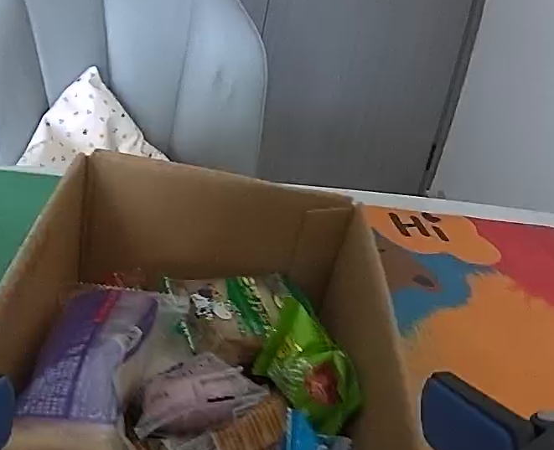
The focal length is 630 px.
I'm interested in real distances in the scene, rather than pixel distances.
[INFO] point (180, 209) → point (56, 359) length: 13 cm
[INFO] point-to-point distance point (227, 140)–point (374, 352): 74 cm
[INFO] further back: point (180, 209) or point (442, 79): point (442, 79)
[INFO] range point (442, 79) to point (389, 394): 197 cm
